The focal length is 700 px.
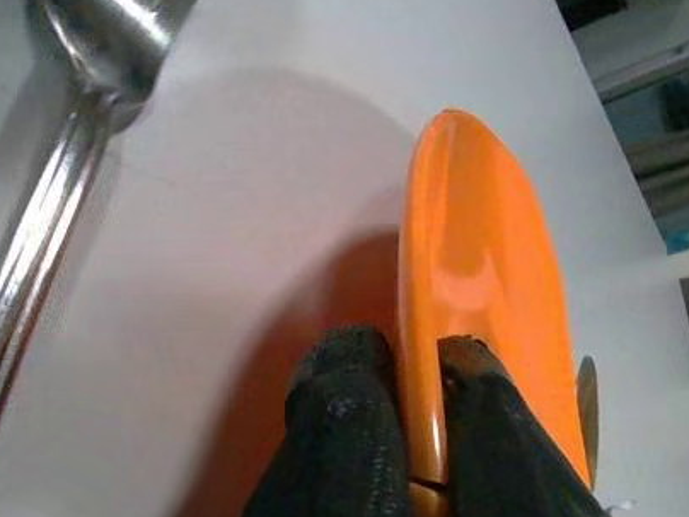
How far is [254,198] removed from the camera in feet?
0.463

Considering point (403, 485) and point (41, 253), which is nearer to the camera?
point (403, 485)

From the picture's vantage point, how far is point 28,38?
0.101m

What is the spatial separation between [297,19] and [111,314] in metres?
0.111

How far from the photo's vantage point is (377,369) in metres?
0.078

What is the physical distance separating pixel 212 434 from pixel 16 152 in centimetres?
5.1

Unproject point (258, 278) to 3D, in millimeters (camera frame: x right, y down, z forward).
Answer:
(-17, 4, 134)

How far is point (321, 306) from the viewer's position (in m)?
0.150

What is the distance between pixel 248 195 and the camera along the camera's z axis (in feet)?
0.457

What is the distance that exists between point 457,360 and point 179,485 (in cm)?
5.0

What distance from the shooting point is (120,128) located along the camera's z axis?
0.111m

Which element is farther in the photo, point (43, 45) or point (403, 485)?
point (43, 45)

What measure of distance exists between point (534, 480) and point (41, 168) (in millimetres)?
75

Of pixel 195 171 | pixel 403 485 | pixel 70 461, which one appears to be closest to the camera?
pixel 403 485

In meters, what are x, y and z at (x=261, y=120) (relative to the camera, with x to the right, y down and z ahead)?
(-0.018, -0.030, 0.153)

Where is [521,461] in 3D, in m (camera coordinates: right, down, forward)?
(0.017, 0.019, 0.064)

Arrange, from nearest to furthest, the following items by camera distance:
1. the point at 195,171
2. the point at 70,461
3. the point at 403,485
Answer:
the point at 403,485, the point at 70,461, the point at 195,171

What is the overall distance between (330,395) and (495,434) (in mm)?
17

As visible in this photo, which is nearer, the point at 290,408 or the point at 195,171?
the point at 290,408

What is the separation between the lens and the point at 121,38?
0.359 ft

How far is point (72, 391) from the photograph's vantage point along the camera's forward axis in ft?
0.305

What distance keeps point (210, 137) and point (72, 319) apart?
0.051 meters

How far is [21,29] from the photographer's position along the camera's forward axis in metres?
0.101
